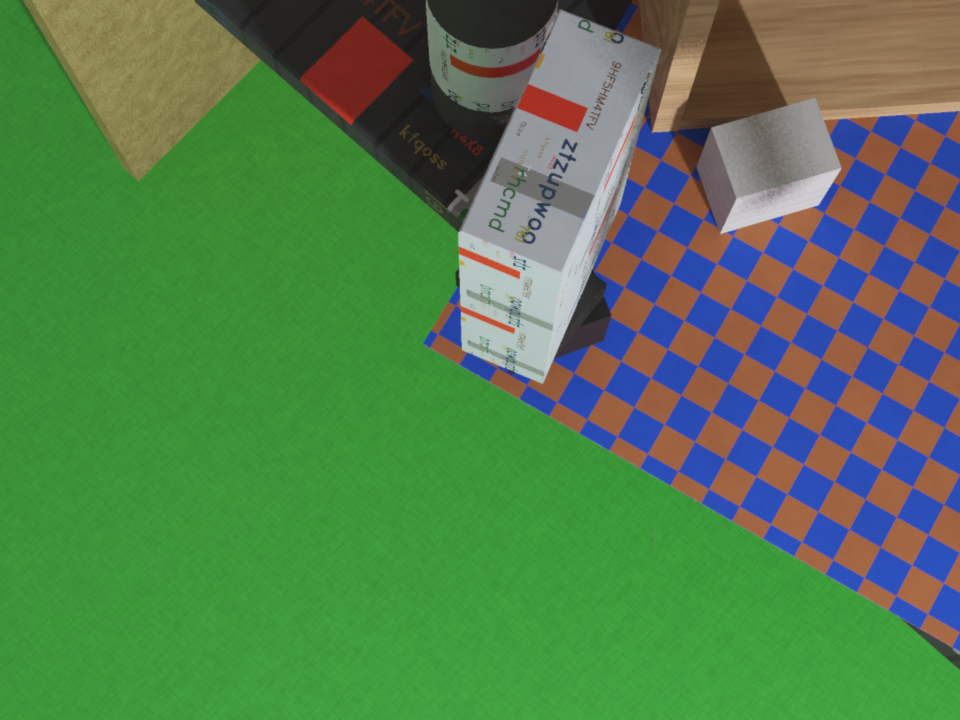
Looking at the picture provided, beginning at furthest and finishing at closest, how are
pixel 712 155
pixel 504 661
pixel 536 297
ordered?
pixel 504 661, pixel 712 155, pixel 536 297

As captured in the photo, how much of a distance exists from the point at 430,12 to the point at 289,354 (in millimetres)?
857

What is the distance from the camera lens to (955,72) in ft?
2.774

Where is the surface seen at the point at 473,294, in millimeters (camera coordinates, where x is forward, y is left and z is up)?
(651, 3, 25)

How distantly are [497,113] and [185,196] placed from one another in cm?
84.7

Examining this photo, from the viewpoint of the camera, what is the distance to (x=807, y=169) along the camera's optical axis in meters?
0.789

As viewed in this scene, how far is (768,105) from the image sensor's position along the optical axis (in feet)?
2.759

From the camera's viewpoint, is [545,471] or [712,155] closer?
[712,155]

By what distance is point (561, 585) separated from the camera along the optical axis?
1526 mm

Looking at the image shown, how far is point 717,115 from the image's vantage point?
0.840m

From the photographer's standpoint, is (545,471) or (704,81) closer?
(704,81)

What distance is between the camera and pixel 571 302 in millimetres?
704

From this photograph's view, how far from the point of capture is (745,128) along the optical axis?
2.605 ft

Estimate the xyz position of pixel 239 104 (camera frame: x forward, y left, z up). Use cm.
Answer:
(163.2, 23.4, 24.9)

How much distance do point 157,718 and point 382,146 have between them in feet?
2.663

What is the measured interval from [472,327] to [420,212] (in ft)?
3.005

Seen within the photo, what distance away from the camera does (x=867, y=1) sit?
0.854 meters
